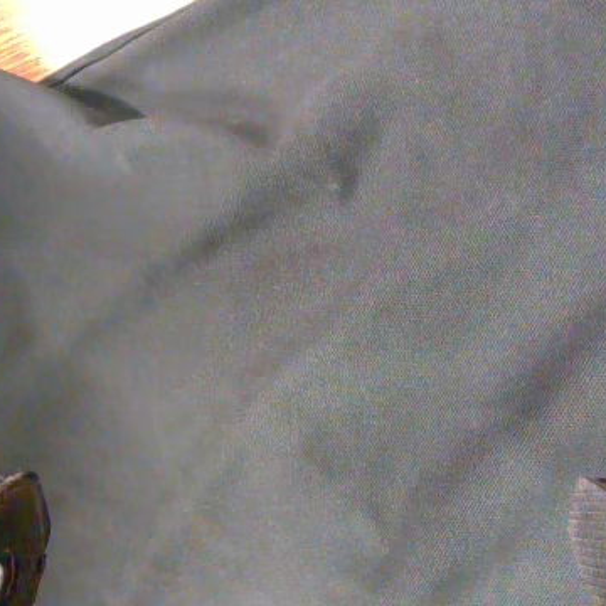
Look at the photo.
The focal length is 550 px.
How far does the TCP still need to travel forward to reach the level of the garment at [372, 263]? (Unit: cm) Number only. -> 10.1
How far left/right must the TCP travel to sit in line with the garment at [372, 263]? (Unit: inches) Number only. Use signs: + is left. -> -0.7
